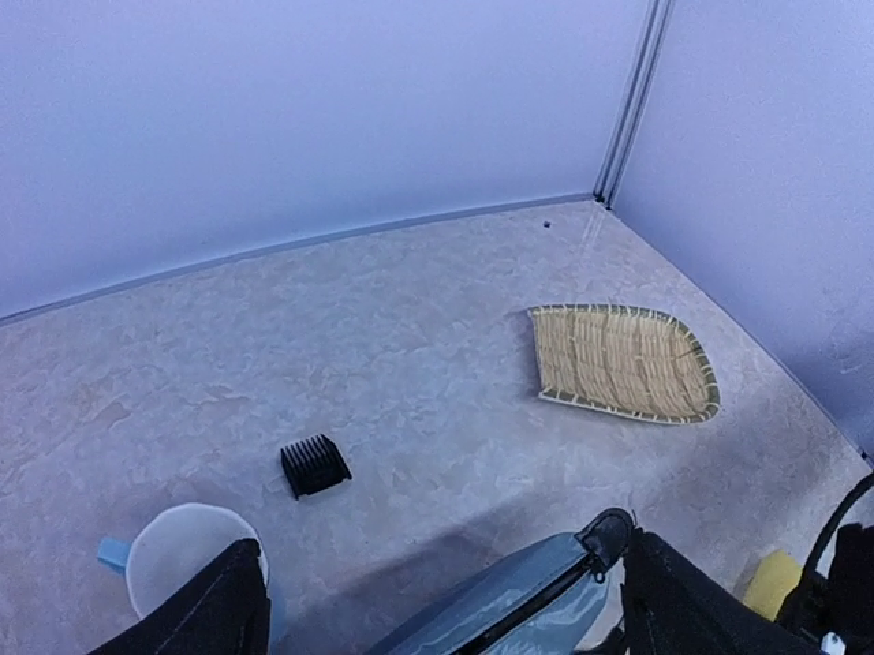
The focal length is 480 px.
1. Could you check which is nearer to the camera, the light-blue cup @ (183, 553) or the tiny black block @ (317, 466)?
The light-blue cup.
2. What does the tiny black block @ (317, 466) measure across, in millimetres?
Roughly 51mm.
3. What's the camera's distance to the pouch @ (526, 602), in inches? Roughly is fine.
Roughly 9in.
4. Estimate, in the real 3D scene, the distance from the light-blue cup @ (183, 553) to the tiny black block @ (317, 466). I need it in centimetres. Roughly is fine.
Roughly 14cm.
